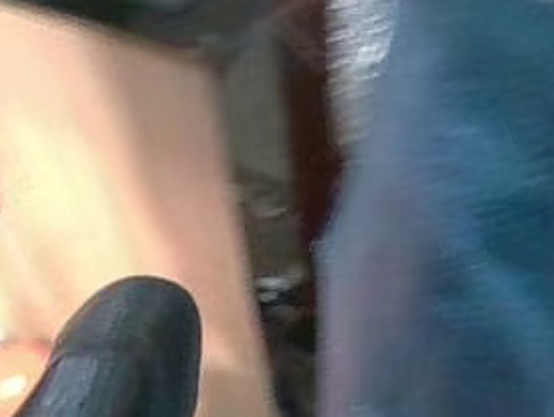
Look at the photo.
Assess if the spot at (114,148) is at a larger distance from the camera than the spot at (498,217).
yes

how much further back is the spot at (494,355) compared to the spot at (411,33)
Reply in plain English.
The front-to-back separation from the spot at (411,33) back to the spot at (494,355) is 3.9 cm.

The spot at (366,391) is how far from the camera? Reply in plain English.
The camera sees the spot at (366,391) at a depth of 36.0 cm.

Which sits further from the lens, the spot at (417,120) or the spot at (459,1)? Reply in plain English.
Of the two, the spot at (459,1) and the spot at (417,120), the farther is the spot at (417,120).

